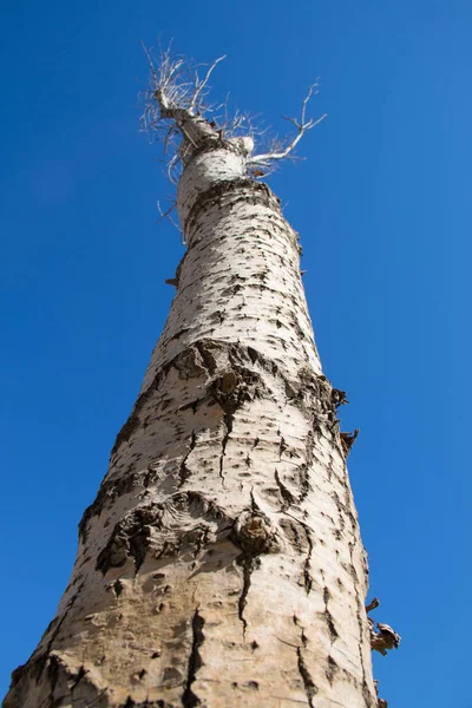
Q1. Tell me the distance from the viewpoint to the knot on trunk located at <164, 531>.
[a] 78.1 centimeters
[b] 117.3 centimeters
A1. [a]

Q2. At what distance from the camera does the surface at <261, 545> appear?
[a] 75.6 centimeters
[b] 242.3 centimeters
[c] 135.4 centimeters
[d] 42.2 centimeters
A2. [a]

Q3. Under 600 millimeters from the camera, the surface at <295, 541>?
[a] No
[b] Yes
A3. [a]

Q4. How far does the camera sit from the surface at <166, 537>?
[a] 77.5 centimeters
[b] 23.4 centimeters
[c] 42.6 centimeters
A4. [a]

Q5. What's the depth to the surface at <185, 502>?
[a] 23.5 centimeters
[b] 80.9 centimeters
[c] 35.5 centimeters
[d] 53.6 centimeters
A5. [b]

